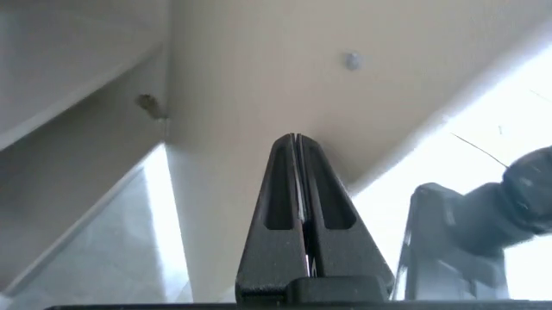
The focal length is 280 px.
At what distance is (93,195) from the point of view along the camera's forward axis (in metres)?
0.577

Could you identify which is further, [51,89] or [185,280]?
[185,280]

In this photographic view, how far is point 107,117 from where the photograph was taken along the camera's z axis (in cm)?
65.6

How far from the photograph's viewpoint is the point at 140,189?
70.8 cm

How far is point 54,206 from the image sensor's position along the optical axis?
538mm

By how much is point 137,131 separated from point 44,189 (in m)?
0.216

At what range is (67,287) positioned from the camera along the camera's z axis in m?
0.563

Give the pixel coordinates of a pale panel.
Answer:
[259, 77]

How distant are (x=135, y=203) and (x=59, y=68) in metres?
0.391

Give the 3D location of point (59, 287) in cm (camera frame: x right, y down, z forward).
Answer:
(-43.3, 25.7, 55.8)

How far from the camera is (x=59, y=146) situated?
1.920 ft

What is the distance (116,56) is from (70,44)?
0.191 ft

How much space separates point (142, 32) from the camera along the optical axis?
476 mm

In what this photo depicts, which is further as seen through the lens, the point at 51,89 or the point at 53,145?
the point at 53,145

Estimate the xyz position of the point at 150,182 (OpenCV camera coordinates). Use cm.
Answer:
(-32.1, 6.2, 72.1)

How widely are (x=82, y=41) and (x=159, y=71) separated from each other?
0.148 meters

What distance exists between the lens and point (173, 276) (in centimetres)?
64.3
